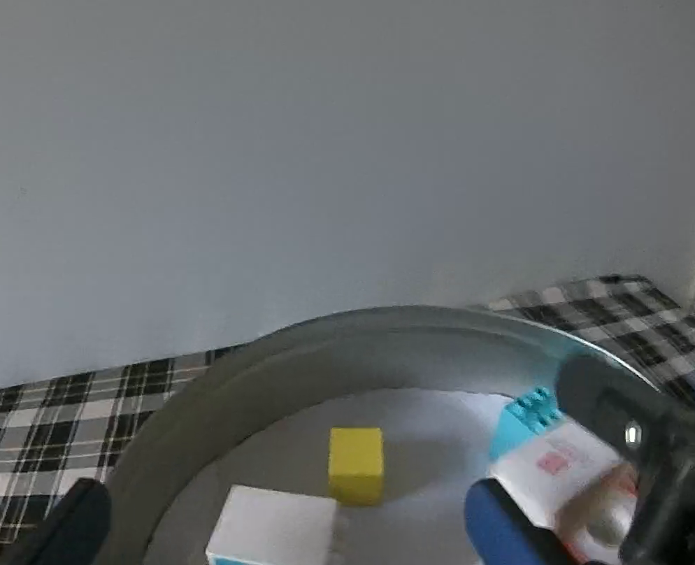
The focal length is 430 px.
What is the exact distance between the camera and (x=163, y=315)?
1.019 feet

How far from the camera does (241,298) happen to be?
32.6 cm

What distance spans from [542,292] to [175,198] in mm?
347

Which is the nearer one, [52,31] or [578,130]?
[52,31]

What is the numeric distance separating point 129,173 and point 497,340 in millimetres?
262

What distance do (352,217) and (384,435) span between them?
165 mm

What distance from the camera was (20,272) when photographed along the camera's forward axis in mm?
261

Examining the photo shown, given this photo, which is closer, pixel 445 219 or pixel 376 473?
pixel 376 473

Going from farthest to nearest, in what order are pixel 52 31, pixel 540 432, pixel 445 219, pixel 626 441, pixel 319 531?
pixel 445 219
pixel 52 31
pixel 540 432
pixel 319 531
pixel 626 441

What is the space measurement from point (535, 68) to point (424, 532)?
1.169 ft

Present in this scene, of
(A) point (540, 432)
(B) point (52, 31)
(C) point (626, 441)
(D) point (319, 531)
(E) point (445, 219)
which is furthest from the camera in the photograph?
(E) point (445, 219)

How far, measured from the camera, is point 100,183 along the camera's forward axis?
260mm

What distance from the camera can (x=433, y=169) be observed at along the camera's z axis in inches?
12.90

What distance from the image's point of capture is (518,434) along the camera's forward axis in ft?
0.626

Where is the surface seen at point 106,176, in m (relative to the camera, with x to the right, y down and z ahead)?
(-0.162, -0.081, 0.259)

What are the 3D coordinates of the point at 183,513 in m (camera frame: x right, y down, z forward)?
(-0.074, 0.105, 0.167)

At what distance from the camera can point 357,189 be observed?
12.51 inches

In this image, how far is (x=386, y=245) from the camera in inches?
13.49

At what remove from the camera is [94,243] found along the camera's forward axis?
0.898 feet

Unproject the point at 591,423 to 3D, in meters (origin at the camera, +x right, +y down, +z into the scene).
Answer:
(0.064, 0.032, 0.094)

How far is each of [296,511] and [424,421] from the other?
0.441ft

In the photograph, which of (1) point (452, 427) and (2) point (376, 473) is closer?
(2) point (376, 473)

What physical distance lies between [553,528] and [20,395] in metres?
0.382
